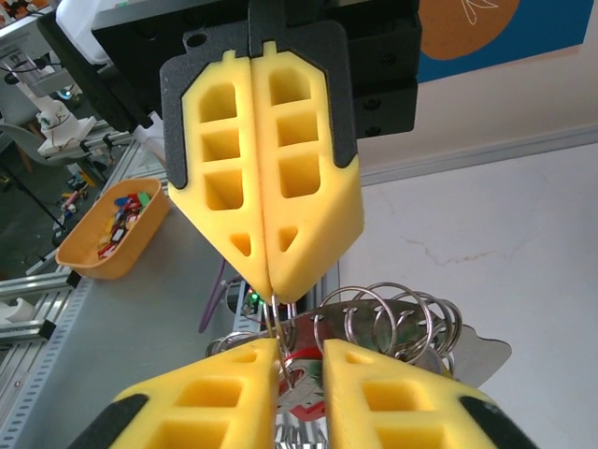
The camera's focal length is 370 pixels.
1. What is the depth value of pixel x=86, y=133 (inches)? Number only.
47.3
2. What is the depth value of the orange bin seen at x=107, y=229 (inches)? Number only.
32.3
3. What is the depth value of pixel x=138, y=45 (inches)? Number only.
4.5
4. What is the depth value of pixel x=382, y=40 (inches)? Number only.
4.7
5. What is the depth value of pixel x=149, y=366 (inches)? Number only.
22.6
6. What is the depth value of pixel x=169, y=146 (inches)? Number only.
3.8
